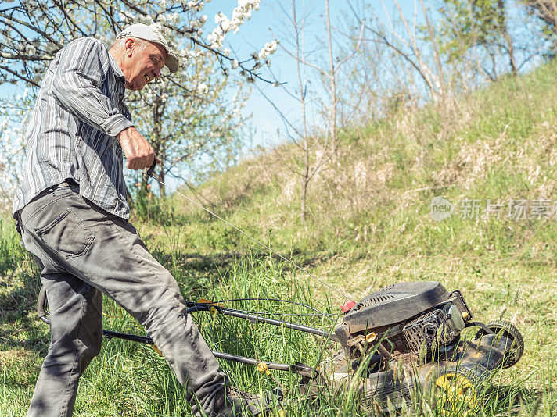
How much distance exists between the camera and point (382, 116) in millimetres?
8715

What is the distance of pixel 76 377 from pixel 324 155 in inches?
210

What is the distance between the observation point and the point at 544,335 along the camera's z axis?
3682mm

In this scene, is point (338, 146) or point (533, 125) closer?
point (533, 125)

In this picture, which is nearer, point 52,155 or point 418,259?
point 52,155

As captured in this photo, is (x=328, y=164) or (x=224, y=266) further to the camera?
(x=328, y=164)

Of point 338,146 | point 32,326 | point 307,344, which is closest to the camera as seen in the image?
point 307,344

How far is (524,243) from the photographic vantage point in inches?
214

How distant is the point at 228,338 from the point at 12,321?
2.77 meters

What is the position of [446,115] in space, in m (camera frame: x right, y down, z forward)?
(2.54, -1.40, 7.52)

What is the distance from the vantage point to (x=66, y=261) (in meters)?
2.22

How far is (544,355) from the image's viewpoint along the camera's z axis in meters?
3.38

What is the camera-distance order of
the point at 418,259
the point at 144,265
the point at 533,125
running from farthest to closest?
the point at 533,125, the point at 418,259, the point at 144,265

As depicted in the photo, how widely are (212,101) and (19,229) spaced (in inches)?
277

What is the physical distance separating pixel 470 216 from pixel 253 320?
3.89 m

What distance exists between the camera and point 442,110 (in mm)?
7658

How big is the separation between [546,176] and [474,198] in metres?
0.86

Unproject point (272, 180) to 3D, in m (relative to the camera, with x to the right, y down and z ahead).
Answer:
(-0.10, -0.50, 9.00)

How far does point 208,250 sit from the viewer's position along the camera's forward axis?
22.0 feet

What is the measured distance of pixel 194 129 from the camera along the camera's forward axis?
352 inches

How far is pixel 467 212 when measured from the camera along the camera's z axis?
6.09 m

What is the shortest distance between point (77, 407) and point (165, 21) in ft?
11.3

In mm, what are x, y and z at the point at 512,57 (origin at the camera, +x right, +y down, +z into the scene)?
(4054, -2619, 8573)
